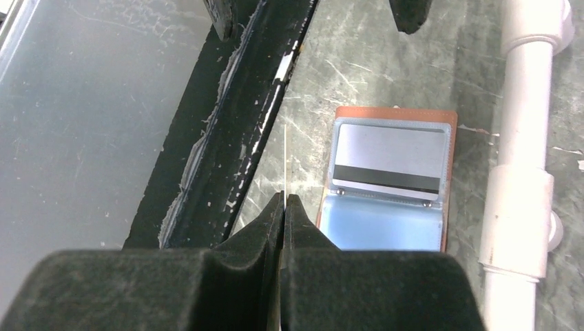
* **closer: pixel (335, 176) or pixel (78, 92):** pixel (335, 176)
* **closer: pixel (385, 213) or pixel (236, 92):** pixel (385, 213)
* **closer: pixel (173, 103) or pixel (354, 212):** pixel (354, 212)
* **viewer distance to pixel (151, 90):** 14.6 inches
